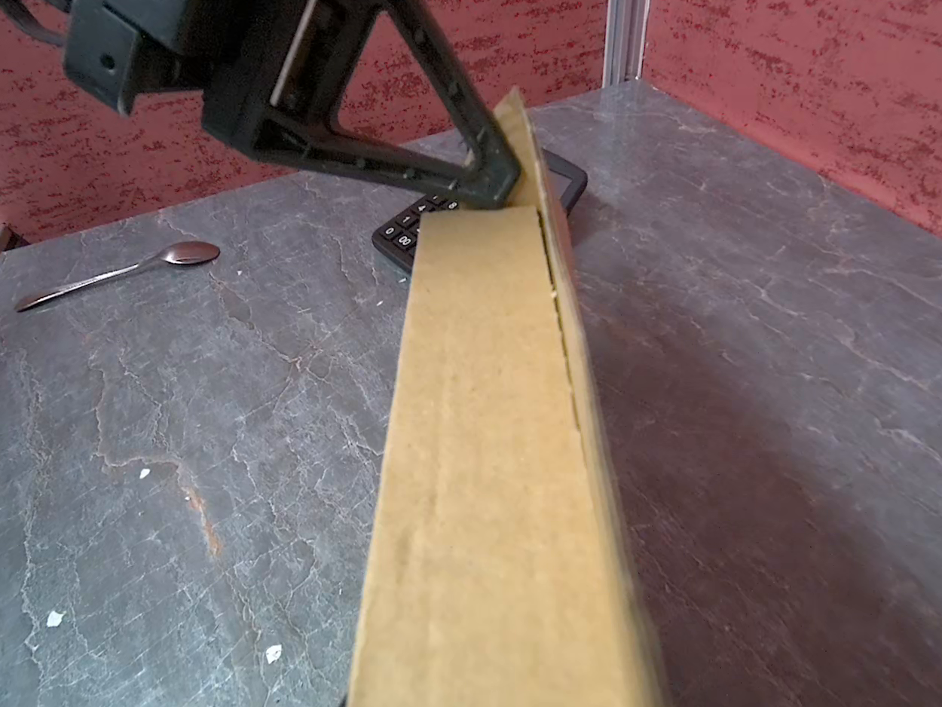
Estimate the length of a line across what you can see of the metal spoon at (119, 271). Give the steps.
Real span ≈ 15.6 cm
Opposite edges: (30, 295), (216, 246)
Span in pixels = √((216 - 30)² + (295 - 246)²) = 192 px
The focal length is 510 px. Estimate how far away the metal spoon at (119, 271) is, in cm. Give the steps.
Distance from the camera = focal length × real span / span in pixels = 510 × 15.6 / 192 = 41.4 cm
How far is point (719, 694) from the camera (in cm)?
20.0
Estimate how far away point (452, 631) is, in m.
0.074
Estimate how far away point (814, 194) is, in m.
0.421
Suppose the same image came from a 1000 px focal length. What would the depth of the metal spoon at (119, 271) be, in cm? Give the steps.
Distance from the camera = focal length × real span / span in pixels = 1000 × 15.6 / 192 = 81.2 cm
